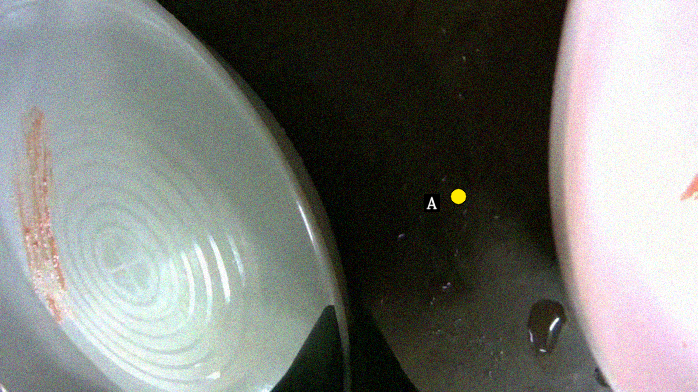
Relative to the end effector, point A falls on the right.
